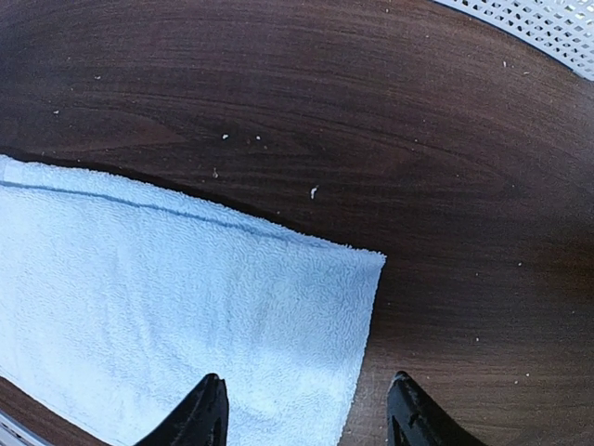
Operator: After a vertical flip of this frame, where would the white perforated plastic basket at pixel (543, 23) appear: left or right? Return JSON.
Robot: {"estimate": "right"}
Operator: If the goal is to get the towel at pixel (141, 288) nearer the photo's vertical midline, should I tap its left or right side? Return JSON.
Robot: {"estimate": "left"}
